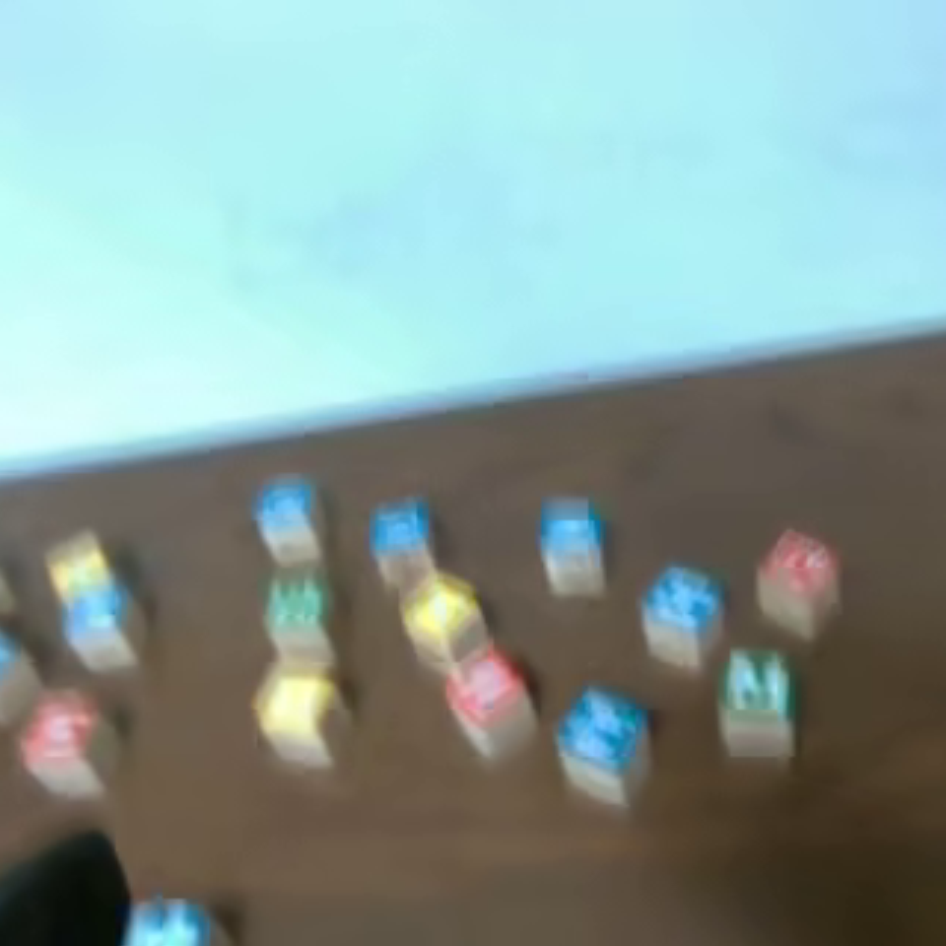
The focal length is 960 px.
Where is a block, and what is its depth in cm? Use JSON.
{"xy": [604, 725], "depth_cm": 42.4}
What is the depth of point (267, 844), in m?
0.44
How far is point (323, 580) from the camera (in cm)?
55.9
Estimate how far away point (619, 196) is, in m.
0.57
